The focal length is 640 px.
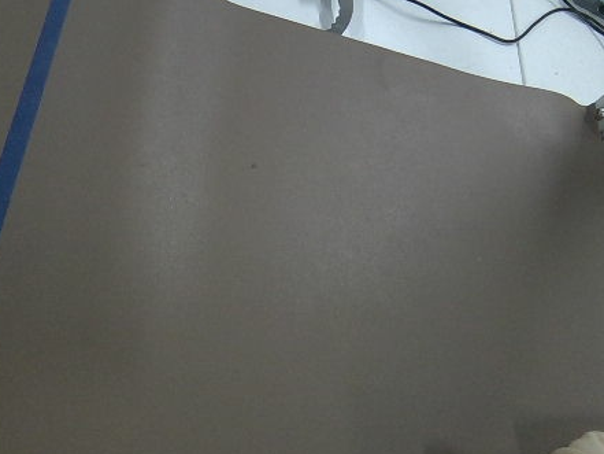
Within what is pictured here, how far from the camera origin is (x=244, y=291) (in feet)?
1.04

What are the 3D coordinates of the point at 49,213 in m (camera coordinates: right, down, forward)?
(-0.120, -0.007, 0.302)

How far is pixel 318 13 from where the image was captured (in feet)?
1.90

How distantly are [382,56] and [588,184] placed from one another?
16.4 centimetres

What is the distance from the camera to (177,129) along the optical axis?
34.7 centimetres

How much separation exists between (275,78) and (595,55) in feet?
1.51

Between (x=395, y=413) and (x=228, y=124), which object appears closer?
(x=395, y=413)

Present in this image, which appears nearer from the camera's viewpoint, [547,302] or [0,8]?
[0,8]

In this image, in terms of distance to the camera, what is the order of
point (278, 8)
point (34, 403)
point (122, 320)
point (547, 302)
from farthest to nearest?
point (278, 8), point (547, 302), point (122, 320), point (34, 403)

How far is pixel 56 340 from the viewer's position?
0.28 meters

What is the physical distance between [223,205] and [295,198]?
0.04 m

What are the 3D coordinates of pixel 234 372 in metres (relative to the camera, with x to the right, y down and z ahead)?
(-0.031, 0.068, 0.297)

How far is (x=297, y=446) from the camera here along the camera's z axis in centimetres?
29.2

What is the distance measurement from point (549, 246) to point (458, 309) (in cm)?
8.8

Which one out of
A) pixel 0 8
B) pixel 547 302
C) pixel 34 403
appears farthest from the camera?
pixel 547 302

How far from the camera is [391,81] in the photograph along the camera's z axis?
1.374 ft

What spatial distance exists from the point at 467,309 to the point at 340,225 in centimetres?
8.5

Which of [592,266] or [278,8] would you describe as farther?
[278,8]

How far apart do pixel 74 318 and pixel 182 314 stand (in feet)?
0.16

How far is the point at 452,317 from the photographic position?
0.35m

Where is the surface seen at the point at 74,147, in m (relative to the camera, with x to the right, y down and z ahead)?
(-0.115, -0.040, 0.321)

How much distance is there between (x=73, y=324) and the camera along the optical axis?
28.2 cm

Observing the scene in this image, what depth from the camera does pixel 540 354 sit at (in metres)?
0.36
